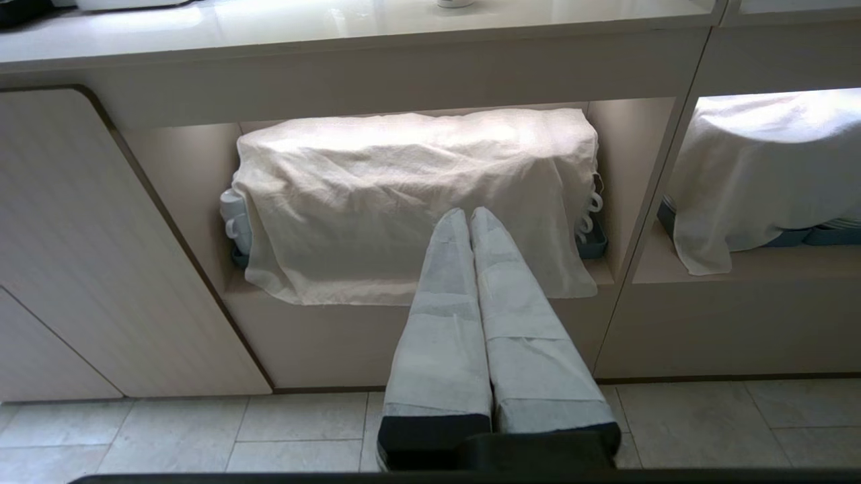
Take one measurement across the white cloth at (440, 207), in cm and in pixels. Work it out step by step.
True span ≈ 67.6 cm
Opposite edges: (249, 216), (590, 201)
Span in the image = √((590 − 249)² + (216 − 201)²) = 341 px
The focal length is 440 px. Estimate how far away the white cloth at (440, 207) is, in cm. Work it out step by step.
Distance from the camera = focal length × true span / span in the image = 440 × 67.6 / 341 = 87.2 cm
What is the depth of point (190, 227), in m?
0.802
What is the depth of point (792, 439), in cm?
101.9
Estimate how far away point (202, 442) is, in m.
1.097
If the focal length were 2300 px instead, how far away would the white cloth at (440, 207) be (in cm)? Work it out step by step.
Distance from the camera = focal length × true span / span in the image = 2300 × 67.6 / 341 = 456.0 cm
